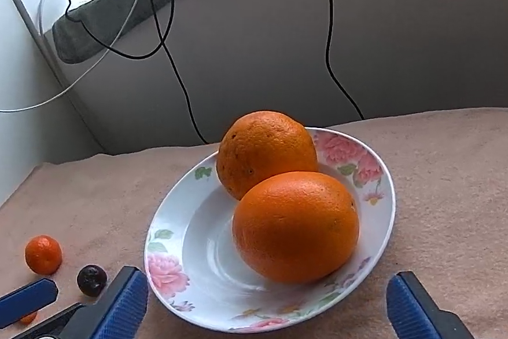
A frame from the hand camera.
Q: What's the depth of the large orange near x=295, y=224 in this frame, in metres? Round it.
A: roughly 0.18 metres
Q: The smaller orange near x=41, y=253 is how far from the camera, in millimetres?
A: roughly 300 millimetres
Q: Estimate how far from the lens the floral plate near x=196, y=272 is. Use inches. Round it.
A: roughly 9 inches
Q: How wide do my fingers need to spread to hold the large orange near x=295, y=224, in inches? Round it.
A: roughly 3 inches
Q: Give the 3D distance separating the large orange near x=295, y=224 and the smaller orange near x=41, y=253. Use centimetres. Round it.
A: roughly 27 centimetres
